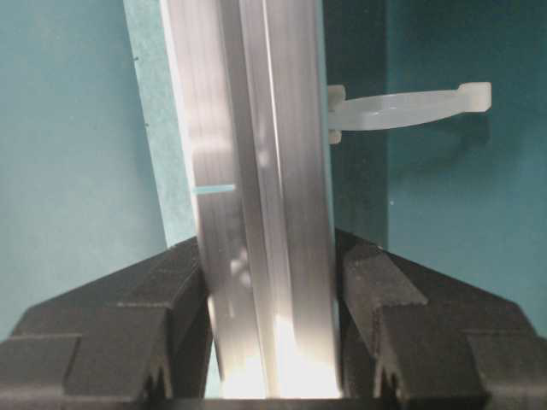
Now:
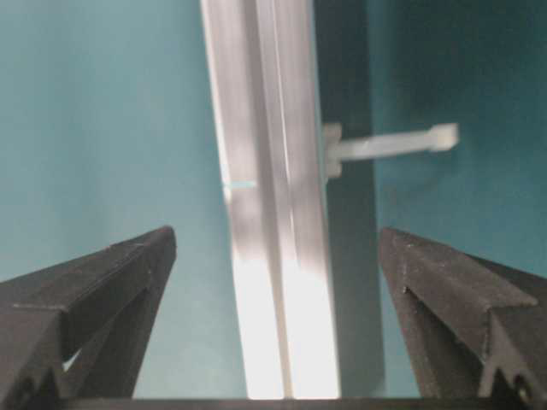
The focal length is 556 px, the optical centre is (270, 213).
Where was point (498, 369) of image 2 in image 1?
on the gripper
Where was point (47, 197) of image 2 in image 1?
out of view
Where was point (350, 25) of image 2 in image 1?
out of view
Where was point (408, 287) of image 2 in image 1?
on the gripper
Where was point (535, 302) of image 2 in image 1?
on the gripper
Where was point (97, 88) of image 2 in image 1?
out of view
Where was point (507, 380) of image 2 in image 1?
on the gripper
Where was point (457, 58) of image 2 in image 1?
out of view
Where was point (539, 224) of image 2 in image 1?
out of view
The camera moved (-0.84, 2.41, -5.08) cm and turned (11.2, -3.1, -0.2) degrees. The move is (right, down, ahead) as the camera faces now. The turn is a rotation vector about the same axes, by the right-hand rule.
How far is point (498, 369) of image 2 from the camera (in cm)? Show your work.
Same point in image 1: it moves with the camera, so can't triangulate
Depth by eye: about 8.8 cm
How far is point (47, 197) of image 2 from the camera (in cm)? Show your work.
Same point in image 1: out of view, so can't triangulate
Depth by eye: about 23.6 cm
